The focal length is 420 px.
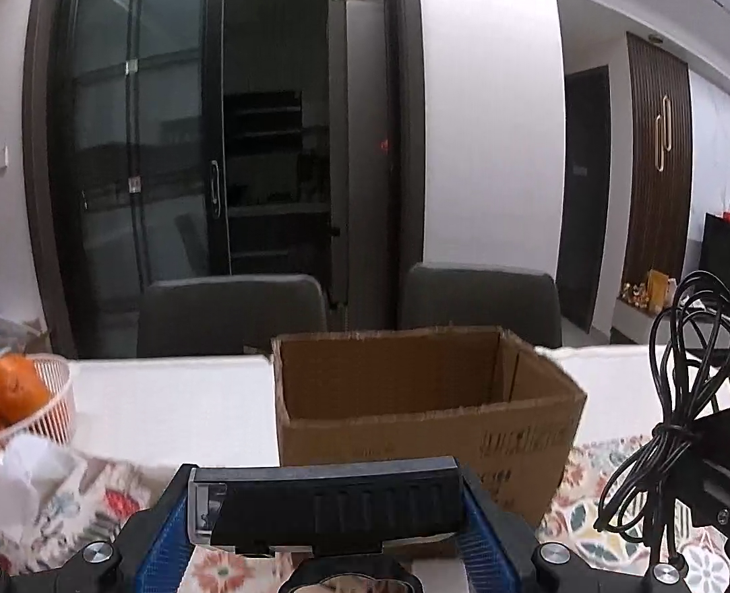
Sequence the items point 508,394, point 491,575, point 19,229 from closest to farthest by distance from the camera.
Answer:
point 491,575 → point 508,394 → point 19,229

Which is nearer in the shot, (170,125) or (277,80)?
(170,125)

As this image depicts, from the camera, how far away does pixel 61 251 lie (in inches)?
54.89

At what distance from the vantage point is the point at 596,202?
9.024 ft

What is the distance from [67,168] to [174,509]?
1.783m

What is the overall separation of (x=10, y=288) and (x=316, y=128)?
146.2 cm

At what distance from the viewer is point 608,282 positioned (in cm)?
264.7

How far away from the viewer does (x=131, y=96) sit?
128.5 cm

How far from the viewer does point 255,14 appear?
1.387 meters

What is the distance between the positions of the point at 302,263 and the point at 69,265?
1021mm

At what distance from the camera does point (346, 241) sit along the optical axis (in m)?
1.690

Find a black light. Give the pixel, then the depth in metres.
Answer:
(331, 506), 0.087 metres

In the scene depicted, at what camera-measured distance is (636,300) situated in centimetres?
231.2

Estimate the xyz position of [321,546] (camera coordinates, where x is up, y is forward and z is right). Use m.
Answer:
(-0.057, 0.082, -0.009)

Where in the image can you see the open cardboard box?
[423,407]

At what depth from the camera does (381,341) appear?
0.379 meters

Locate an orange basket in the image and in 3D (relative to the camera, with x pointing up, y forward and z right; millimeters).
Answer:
(13,417), at (-116, 319, -385)

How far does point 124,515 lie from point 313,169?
5.153 feet

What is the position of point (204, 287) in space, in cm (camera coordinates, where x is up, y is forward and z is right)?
(2.3, 73.4, -29.7)
